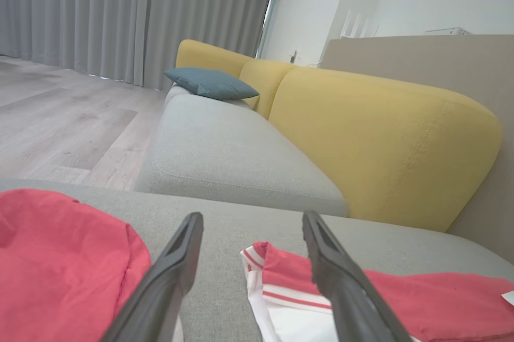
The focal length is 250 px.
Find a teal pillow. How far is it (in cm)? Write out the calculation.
Position in the image: (215, 84)
Edge pixels: (164, 73), (258, 94)
Size in the image = √((258 - 164)² + (94 - 73)²) = 96 px
Actual size ≈ 65.4 cm
Depth = focal length × actual size / size in the image = 250 × 65.4 / 96 = 170.3 cm
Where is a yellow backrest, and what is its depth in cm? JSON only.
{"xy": [399, 137], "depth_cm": 63.9}
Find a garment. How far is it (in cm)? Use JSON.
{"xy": [470, 321], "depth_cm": 26.9}
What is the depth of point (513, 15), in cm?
88.1
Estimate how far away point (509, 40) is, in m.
0.683
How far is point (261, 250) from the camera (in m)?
0.259
